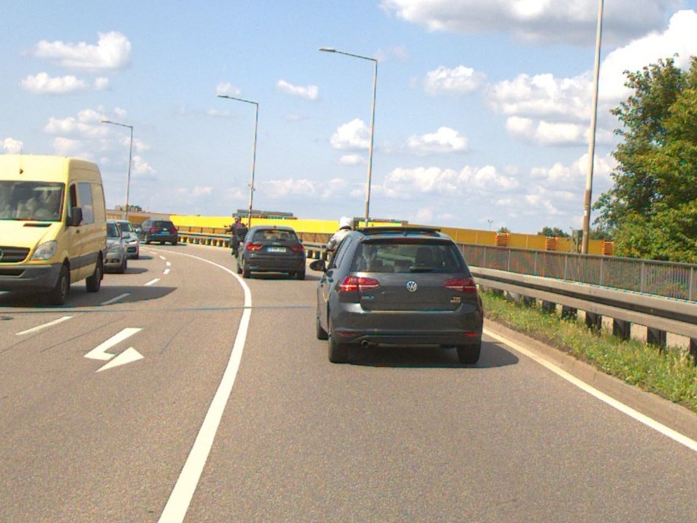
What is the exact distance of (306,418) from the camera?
928 cm

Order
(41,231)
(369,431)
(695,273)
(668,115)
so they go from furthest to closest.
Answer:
1. (668,115)
2. (41,231)
3. (695,273)
4. (369,431)

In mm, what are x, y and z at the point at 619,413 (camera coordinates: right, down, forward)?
(2269, 1215, 9636)

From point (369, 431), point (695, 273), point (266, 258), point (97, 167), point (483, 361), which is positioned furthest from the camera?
point (266, 258)

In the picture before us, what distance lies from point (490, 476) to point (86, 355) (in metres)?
7.13

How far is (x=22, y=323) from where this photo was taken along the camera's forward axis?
676 inches

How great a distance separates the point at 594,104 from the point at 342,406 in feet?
59.1

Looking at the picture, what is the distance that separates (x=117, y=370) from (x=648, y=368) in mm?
5340

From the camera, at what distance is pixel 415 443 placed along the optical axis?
27.1ft

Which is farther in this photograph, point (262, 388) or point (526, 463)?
point (262, 388)

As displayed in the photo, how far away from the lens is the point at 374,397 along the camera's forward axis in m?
10.4

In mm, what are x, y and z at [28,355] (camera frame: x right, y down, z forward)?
(-3613, 1017, 13216)

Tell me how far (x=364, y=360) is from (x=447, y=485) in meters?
6.34

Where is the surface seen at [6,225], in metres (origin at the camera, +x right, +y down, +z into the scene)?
(-6.04, -0.62, 20.57)

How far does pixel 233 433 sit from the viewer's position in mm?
8524

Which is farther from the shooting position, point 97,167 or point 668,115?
point 668,115

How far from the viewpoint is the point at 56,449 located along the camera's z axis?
787 cm

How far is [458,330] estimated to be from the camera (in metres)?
12.1

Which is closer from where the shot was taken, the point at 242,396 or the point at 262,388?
the point at 242,396

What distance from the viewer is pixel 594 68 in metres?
26.5

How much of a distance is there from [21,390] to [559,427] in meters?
4.81

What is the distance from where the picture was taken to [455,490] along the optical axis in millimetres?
6710

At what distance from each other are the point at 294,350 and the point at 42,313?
20.7 ft
